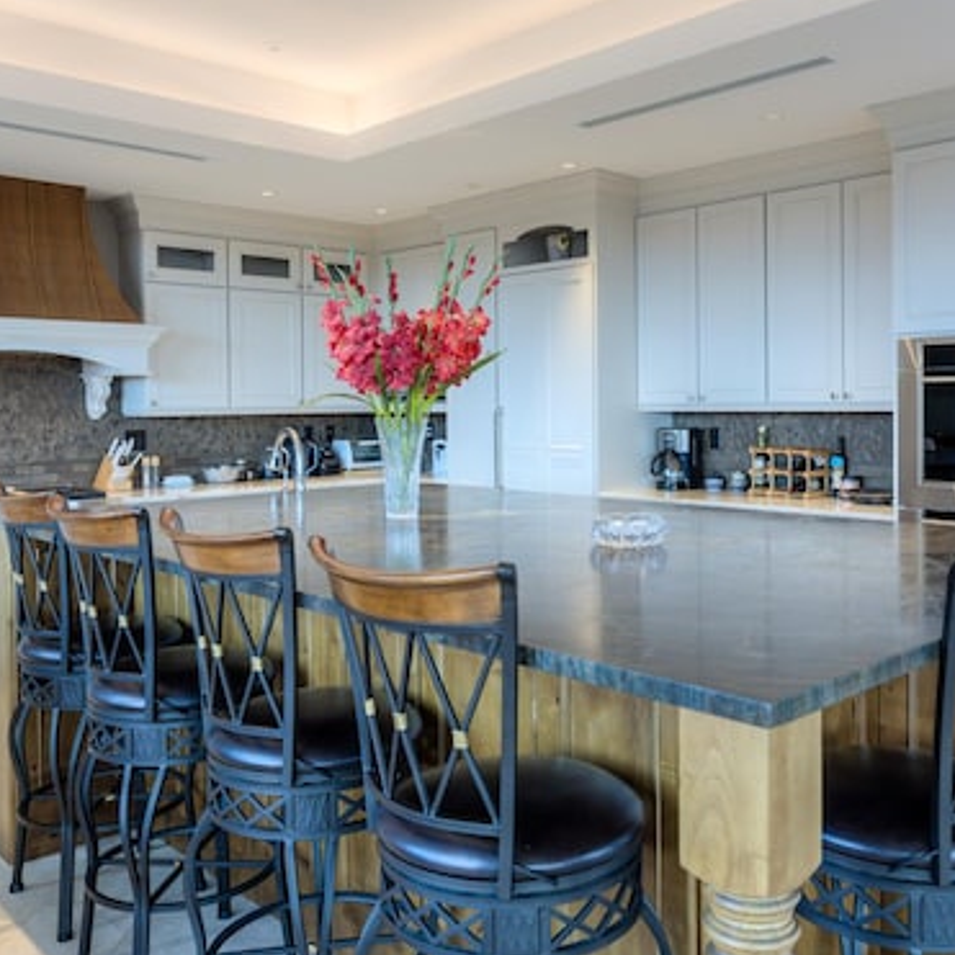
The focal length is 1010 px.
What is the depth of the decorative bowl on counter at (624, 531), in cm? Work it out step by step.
Edges: (591, 531), (667, 531)
True span ≈ 18.1 cm
Span in pixels = 667 − 591 = 76 px
Distance from the camera = focal length × true span / span in pixels = 1010 × 18.1 / 76 = 240.5 cm
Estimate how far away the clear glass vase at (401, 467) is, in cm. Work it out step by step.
Edges: (402, 417), (402, 519)
True span ≈ 29.5 cm
Span in pixels = 519 − 417 = 102 px
Distance from the camera = focal length × true span / span in pixels = 1010 × 29.5 / 102 = 292.1 cm
